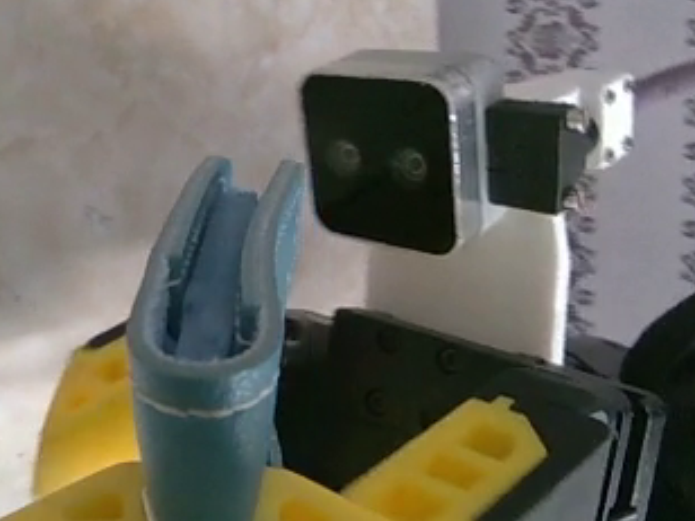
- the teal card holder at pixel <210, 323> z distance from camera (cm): 7.3
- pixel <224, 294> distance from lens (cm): 7.6
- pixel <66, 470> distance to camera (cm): 16.7
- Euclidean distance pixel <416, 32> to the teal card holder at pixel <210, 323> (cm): 60.1
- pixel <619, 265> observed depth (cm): 74.2
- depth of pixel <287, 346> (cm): 23.2
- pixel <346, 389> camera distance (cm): 22.1
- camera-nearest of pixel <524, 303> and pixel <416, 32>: pixel <524, 303>
